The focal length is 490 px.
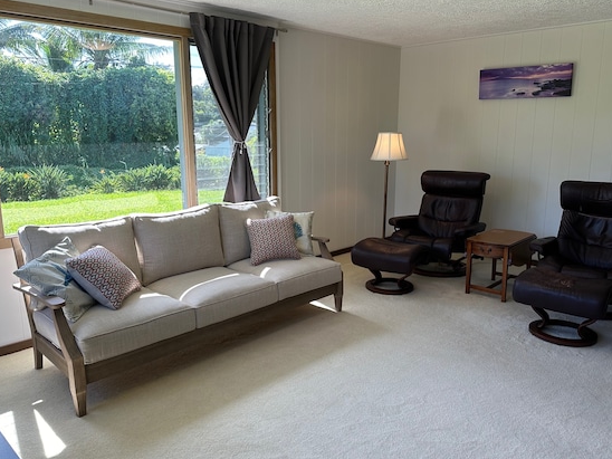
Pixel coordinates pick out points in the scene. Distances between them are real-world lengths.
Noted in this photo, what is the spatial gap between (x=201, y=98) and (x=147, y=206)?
107 centimetres

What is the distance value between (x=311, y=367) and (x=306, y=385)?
0.23 m

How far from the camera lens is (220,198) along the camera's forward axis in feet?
15.3

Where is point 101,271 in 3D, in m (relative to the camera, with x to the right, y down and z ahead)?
(-1.20, 0.25, 2.92)

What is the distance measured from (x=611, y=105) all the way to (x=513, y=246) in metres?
1.81

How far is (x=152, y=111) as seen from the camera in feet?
13.6

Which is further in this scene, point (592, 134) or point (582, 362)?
point (592, 134)

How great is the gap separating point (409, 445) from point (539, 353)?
4.76ft

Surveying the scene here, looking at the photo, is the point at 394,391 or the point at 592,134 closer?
the point at 394,391

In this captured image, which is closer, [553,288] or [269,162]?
[553,288]

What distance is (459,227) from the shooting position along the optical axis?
5.07 metres

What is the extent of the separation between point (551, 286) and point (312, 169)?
9.14ft

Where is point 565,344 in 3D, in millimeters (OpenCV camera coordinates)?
(1811, 802, 3423)

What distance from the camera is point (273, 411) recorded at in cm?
268

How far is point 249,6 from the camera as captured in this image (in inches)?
163

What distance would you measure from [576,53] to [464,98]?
124 centimetres

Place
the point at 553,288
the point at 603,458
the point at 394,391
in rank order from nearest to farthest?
the point at 603,458
the point at 394,391
the point at 553,288

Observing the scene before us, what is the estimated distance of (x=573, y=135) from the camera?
16.5 feet

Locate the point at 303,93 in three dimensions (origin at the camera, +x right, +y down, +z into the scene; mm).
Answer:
(-28, -1431, 5180)

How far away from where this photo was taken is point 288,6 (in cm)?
410

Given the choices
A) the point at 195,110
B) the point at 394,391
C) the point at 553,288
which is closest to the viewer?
the point at 394,391

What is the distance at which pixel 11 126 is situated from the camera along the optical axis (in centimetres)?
340

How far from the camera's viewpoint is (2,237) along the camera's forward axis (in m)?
3.36
